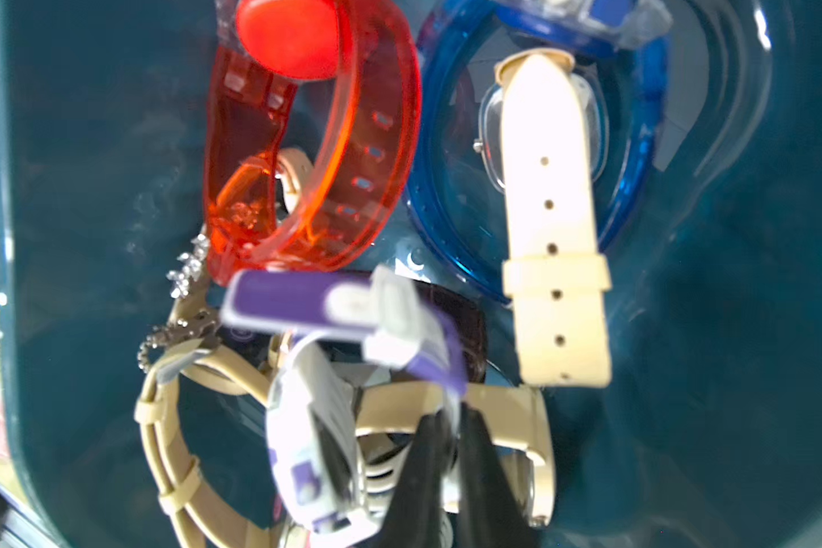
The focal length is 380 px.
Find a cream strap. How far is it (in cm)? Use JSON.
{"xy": [555, 268], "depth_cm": 6.2}
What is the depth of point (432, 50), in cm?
9.6
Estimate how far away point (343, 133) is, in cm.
7.2
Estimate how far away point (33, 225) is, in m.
0.087
